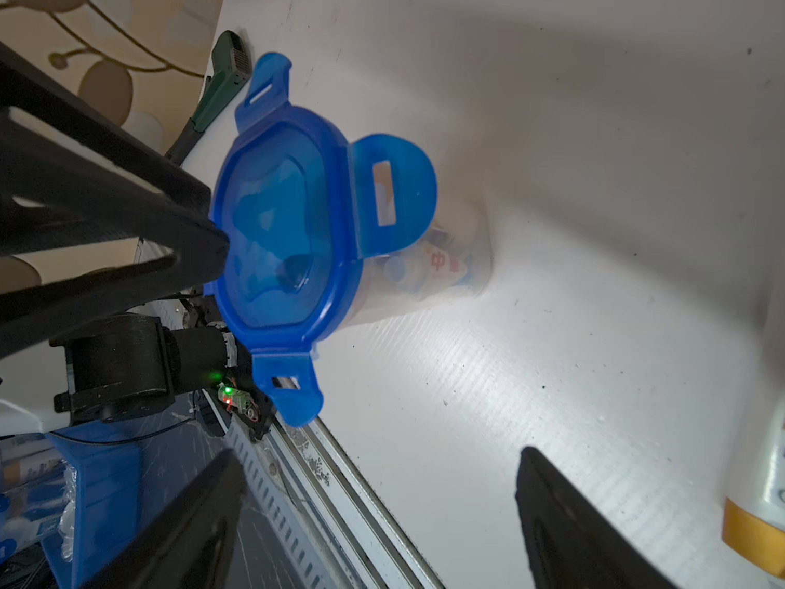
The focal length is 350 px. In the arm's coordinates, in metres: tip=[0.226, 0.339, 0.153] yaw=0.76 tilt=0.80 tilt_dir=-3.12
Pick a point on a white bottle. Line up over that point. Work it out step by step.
White bottle: pixel (775, 505)
Where the gripper would land: (519, 370)
Offset right in the image ≈ 0.098 m
Offset up in the image ≈ -0.031 m
Image right, in the arm's axes = (cos(yaw), sin(yaw)) = (cos(0.76), sin(0.76)) = (0.725, 0.689)
Image up, in the arm's axes = (-sin(yaw), cos(yaw)) = (-0.689, 0.725)
Move = offset right × image right + offset up × image up = 0.098 × (0.725, 0.689) + (-0.031) × (-0.689, 0.725) = (0.092, 0.045) m
New position = tip + move = (0.226, 0.339) + (0.092, 0.045) = (0.318, 0.384) m
Distance to move = √(0.092² + 0.045²) = 0.102 m
Lined up before moving (within 0.02 m)? 0.102 ≥ 0.02, so no
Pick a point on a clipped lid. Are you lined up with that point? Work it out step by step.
Clipped lid: pixel (318, 204)
Where the gripper would land: (519, 370)
Offset right in the image ≈ -0.024 m
Offset up in the image ≈ 0.071 m
Image right, in the arm's axes = (cos(yaw), sin(yaw)) = (cos(0.76), sin(0.76)) = (0.725, 0.689)
Image up, in the arm's axes = (-sin(yaw), cos(yaw)) = (-0.689, 0.725)
Move = offset right × image right + offset up × image up = -0.024 × (0.725, 0.689) + 0.071 × (-0.689, 0.725) = (-0.066, 0.035) m
New position = tip + move = (0.226, 0.339) + (-0.066, 0.035) = (0.160, 0.374) m
Distance to move = √((-0.066)² + 0.035²) = 0.075 m
Lined up (within 0.02 m)? 0.075 ≥ 0.02, so no
